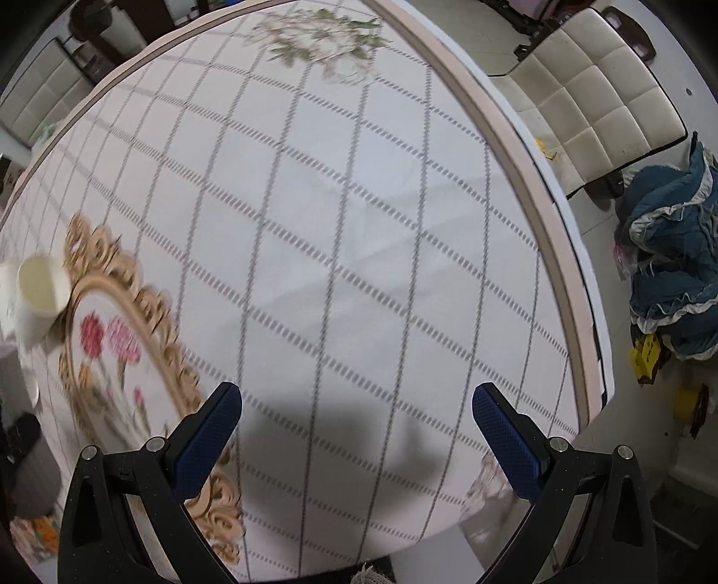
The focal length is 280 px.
how far away is the point at [480, 467] from the camera in this shot
Measure in inches. No need to be exact.
The point at [480, 467] sits about 8 in away.

The point at [437, 488] and the point at [543, 143]: which of them is farther from the lens?
The point at [543, 143].

Let me know the depth of the point at [151, 276]. Measure in inches. No need to be exact.
About 7 in.

Estimate depth: the point at [242, 113]. Measure in inches. No need to be exact.
Around 7 in.

Between the point at [242, 113] and the point at [281, 296], how far is it? Measure in inches. No need to be exact.
~7 in

What distance is there between the point at [218, 135] and the point at [151, 276]? Measure in inches. No need to be exact.
Roughly 5 in in a straight line.

